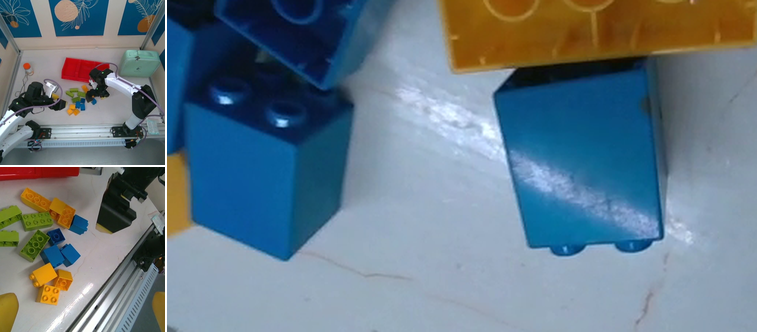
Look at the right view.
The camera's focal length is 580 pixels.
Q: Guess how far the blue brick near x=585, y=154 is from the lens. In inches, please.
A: 4.8 inches.
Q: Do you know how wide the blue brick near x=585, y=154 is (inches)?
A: 1.3 inches.
